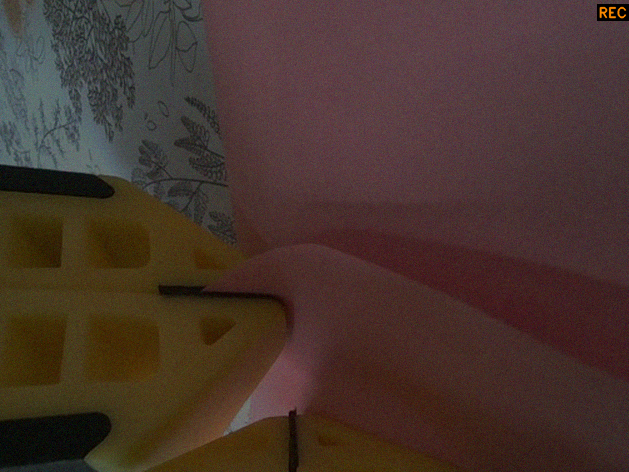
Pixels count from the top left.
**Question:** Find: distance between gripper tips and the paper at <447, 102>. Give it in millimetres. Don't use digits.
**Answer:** sixty-seven millimetres

